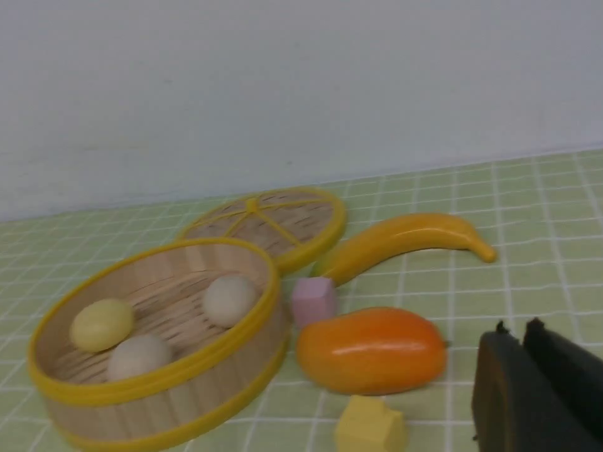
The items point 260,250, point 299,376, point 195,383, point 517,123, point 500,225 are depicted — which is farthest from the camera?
point 517,123

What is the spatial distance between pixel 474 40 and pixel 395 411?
1.615 feet

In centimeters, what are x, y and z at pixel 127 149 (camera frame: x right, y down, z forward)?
(-27.0, -11.9, 88.3)

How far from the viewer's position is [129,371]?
0.440m

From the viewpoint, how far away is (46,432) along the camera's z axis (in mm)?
493

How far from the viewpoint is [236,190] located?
0.879 m

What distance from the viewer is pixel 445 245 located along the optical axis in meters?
0.596

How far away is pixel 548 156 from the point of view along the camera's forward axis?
73.4cm

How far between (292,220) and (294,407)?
11.39 inches

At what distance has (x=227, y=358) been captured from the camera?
0.441m

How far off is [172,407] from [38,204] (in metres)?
0.671

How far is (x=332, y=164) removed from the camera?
0.826m

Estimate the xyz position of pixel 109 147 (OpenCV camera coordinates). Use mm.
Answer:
(-299, -123, 888)

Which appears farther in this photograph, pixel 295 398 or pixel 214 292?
pixel 214 292

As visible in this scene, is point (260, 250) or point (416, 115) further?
point (416, 115)

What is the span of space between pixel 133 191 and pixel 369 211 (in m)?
0.412

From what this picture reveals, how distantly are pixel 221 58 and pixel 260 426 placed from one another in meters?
0.517

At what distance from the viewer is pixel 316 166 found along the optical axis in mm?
832

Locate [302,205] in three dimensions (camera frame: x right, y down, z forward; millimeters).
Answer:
(1, -26, 724)

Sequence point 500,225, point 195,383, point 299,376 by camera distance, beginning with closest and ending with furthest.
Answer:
point 195,383 → point 299,376 → point 500,225

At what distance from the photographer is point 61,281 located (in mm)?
755

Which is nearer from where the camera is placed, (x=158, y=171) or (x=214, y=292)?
(x=214, y=292)

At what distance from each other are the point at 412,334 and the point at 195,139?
535mm
